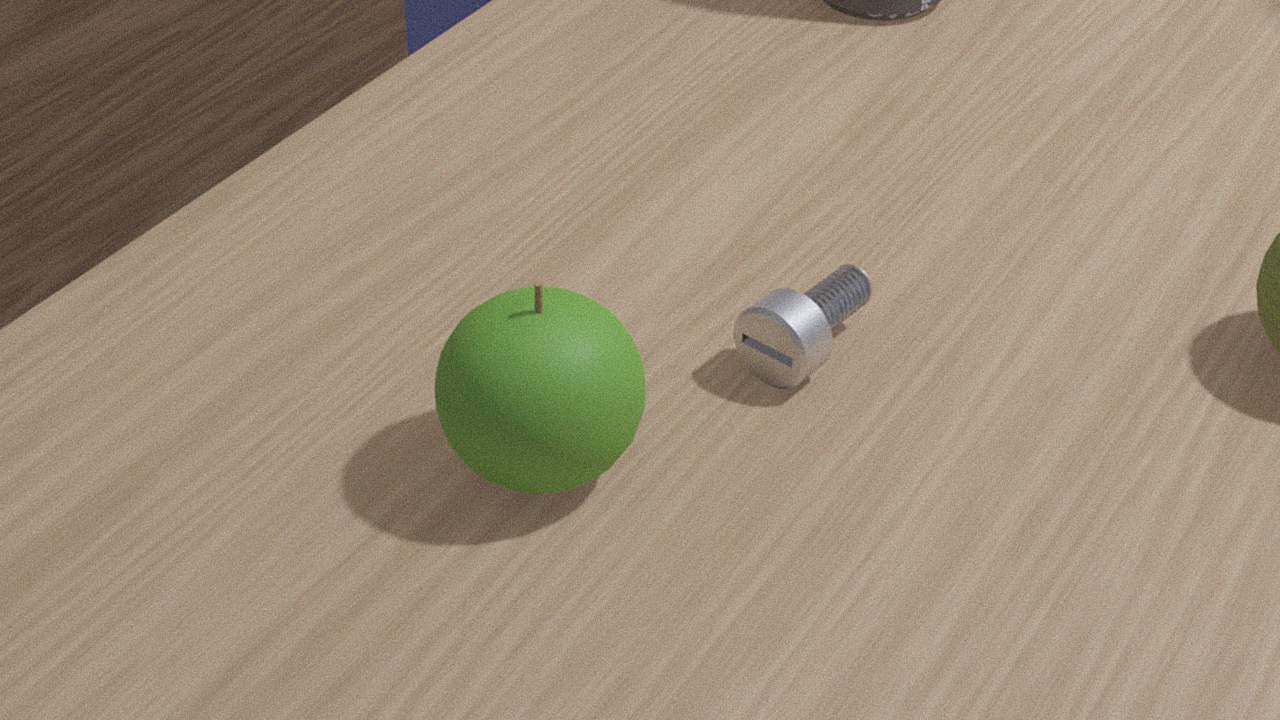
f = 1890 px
Question: Any idea how wide the bolt is (millimeters)? Tell me briefly.
Answer: Measured across, the bolt comes to 27 mm.

Question: Estimate how far from the lens the bolt is. I need it in millimeters. Tell me briefly.
Answer: The bolt sits 613 mm from the camera.

